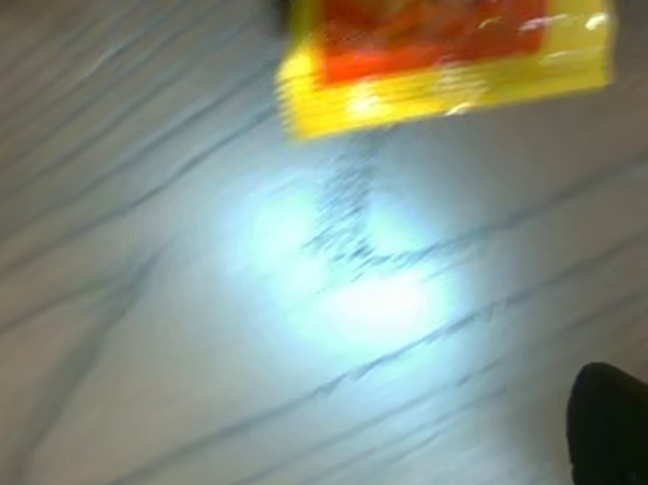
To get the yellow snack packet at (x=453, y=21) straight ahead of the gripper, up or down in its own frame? Up
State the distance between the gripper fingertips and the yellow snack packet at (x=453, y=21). Approximately 0.080 m
